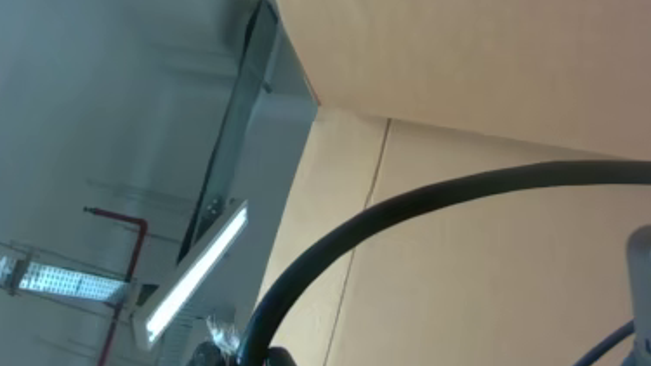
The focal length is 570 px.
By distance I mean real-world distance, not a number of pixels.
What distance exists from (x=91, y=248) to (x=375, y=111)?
245.4 cm

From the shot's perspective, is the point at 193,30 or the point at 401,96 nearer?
the point at 401,96

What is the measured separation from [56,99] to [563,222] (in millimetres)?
2324

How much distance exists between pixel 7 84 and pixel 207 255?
1.435 metres

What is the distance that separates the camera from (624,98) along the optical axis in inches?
27.02

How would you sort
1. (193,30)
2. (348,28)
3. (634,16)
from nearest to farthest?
1. (634,16)
2. (348,28)
3. (193,30)

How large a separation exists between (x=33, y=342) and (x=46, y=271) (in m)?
0.485

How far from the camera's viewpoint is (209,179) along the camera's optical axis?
324.7 centimetres

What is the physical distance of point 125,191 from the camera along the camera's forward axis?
121.93 inches

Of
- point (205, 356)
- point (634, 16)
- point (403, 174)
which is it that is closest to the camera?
point (205, 356)

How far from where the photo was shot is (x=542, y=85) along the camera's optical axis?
0.706 meters

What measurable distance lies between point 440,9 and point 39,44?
2.279m

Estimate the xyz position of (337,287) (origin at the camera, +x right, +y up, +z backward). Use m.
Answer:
(0.018, -0.177, -0.977)

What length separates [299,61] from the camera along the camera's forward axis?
31.82 inches

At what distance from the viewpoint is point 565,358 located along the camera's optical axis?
2.859ft

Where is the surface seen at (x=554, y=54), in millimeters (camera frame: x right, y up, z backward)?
(244, 139, -634)

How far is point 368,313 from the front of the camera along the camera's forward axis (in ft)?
3.121

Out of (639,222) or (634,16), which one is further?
(639,222)

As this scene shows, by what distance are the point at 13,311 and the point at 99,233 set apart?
0.589m

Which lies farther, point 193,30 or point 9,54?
point 193,30

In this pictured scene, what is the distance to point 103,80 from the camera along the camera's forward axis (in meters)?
2.733

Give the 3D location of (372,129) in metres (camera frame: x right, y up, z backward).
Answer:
(0.083, 0.100, -1.054)

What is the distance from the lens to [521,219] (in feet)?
3.085
